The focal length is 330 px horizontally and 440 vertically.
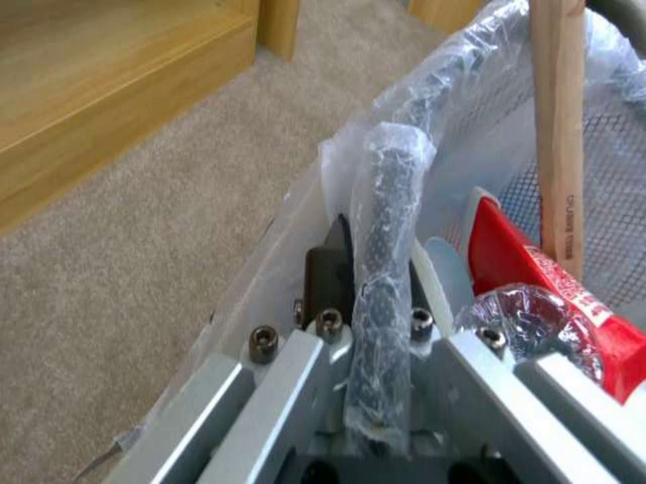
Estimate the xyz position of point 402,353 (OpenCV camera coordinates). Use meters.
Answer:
(0.022, 0.022, 0.088)

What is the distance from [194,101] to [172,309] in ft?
1.093

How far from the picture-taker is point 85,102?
445 millimetres

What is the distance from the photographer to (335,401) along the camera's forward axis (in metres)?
0.090

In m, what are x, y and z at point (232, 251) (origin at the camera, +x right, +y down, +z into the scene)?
(-0.135, 0.009, 0.491)

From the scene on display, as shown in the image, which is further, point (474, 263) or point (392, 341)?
point (474, 263)

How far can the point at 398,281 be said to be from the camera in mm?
95

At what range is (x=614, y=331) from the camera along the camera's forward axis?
121 millimetres

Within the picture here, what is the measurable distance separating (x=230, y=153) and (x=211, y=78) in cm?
14.0

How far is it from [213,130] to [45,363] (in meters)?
0.371

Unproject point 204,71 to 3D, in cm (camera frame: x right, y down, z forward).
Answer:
(-22.1, -24.2, 61.4)

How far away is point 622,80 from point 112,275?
0.507 metres

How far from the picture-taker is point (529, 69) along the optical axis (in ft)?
0.489

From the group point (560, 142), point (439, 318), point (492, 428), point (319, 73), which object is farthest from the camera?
point (319, 73)

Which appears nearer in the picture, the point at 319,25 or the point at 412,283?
the point at 412,283

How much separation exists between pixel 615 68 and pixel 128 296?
19.02 inches

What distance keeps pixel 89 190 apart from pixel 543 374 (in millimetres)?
570

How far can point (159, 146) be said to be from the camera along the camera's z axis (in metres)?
0.553

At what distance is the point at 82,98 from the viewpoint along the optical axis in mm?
447

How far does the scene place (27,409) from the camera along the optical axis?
33.6 cm

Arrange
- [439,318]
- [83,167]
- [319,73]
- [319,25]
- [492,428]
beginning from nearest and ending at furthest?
1. [492,428]
2. [439,318]
3. [83,167]
4. [319,73]
5. [319,25]

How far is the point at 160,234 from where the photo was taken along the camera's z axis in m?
0.474
